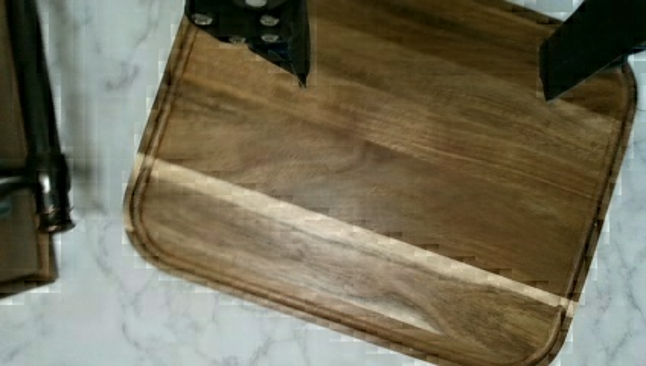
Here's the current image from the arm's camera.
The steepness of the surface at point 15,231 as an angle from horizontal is 90°.
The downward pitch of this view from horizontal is 89°.
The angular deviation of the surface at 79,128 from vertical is 90°.
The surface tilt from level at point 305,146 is 2°.
